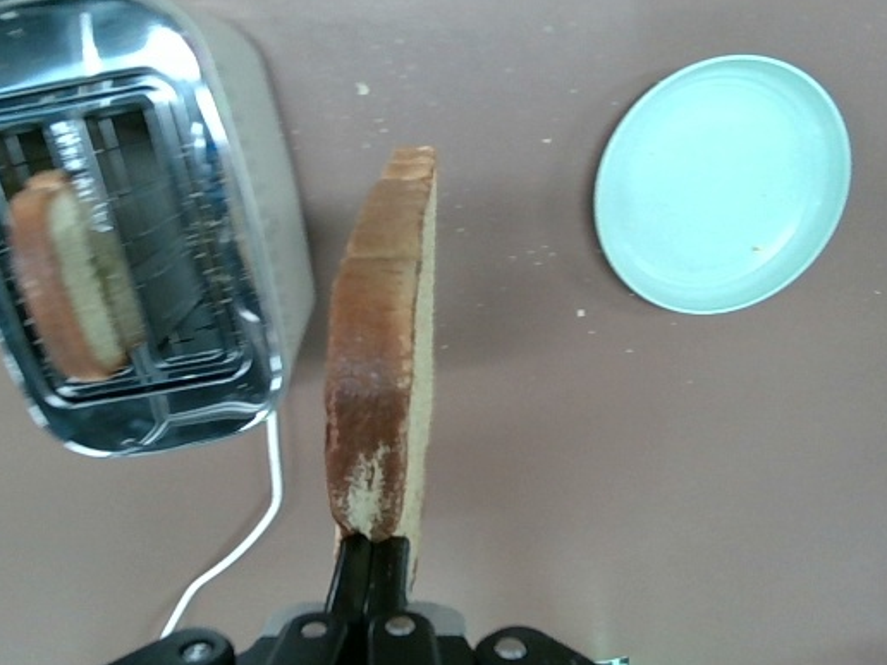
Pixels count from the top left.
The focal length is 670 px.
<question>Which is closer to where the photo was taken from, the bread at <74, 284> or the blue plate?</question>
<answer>the bread</answer>
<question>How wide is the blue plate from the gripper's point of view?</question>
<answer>19.6 cm</answer>
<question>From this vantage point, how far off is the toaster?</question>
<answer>32.0 cm</answer>
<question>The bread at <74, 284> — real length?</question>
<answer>10.6 cm</answer>
